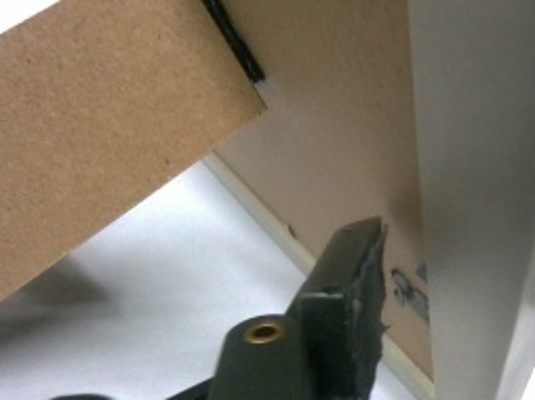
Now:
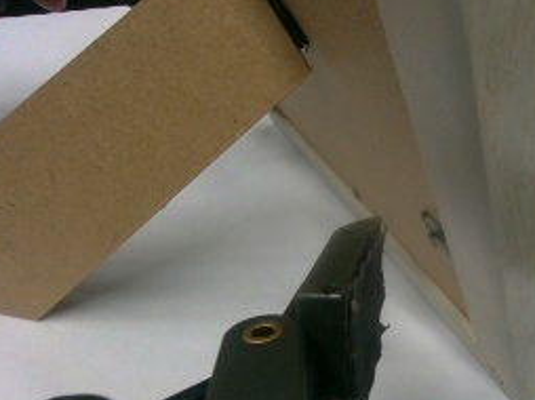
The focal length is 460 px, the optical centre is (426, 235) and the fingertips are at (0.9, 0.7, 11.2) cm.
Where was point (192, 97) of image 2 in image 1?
[110, 131]
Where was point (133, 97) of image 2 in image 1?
[23, 127]
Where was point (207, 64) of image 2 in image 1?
[133, 93]
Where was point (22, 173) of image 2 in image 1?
out of view
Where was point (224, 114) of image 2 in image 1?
[152, 153]
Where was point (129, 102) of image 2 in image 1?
[16, 131]
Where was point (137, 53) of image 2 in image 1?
[34, 73]
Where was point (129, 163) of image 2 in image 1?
[11, 207]
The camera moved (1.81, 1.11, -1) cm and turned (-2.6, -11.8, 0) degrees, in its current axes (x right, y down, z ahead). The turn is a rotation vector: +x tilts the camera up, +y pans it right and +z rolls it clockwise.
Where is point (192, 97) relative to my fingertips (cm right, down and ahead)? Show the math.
Match in image 1: (110, 131)
Lens distortion: small
With the camera's turn undone = (110, 131) rotated by (2.6, 11.8, 0) degrees = (231, 121)
Shift in x = 231 - 192 = 39 px
Pixels from centre = 231 - 426 = -195 px
Depth = (focal length * move right - pixels from centre * move ahead) / shift = (460 * 1.81 - (-195) * (-1)) / 39 = (832.6 - 195) / 39 = 637.6 / 39 = 16.3 cm
Right of the camera = (x - centre x) * depth / focal length = (192 - 426) * 16.3 / 460 = -8.3 cm
Down from the camera = (y - centre y) * depth / focal length = (97 - 235) * 16.3 / 460 = -4.9 cm
From the fingertips = (right, down, depth) - fingertips = (-8.3, -4.9, 16.3) - (0.9, 0.7, 11.2) = (-9.2, -5.6, 5.1) cm
Is that point where the fingertips would close? no
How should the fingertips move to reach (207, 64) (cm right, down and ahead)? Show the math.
Match in image 1: (133, 93)
Lens distortion: small
With the camera's turn undone = (133, 93) rotated by (2.6, 11.8, 0) degrees = (249, 85)
Shift in x = 249 - 207 = 42 px
Pixels from centre = 249 - 426 = -177 px
Depth = (focal length * move right - pixels from centre * move ahead) / shift = (460 * 1.81 - (-177) * (-1)) / 42 = (832.6 - 177) / 42 = 655.6 / 42 = 15.6 cm
Right of the camera = (x - centre x) * depth / focal length = (207 - 426) * 15.6 / 460 = -7.4 cm
Down from the camera = (y - centre y) * depth / focal length = (64 - 235) * 15.6 / 460 = -5.8 cm
From the fingertips = (right, down, depth) - fingertips = (-7.4, -5.8, 15.6) - (0.9, 0.7, 11.2) = (-8.3, -6.5, 4.4) cm
Is that point where the fingertips would close? no
